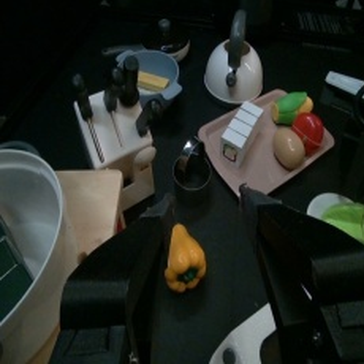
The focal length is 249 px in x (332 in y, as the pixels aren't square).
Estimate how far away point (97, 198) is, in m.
0.237
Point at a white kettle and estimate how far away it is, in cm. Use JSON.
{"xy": [231, 70], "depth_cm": 46.5}
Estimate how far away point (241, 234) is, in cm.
35.0
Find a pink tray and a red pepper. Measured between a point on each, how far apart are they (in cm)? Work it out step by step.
Pink tray: pixel (254, 165), depth ~ 41.7 cm
Red pepper: pixel (309, 125), depth ~ 41.4 cm
Offset across the image ~ 10.5 cm
Depth offset = 41.7 - 41.4 = 0.3 cm
Total distance = sqrt(offset across the image**2 + depth offset**2) = sqrt(10.5**2 + 0.3**2) = 10.5 cm
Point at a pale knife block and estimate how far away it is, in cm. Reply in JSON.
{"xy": [108, 124], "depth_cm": 27.8}
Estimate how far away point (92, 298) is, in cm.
6.9
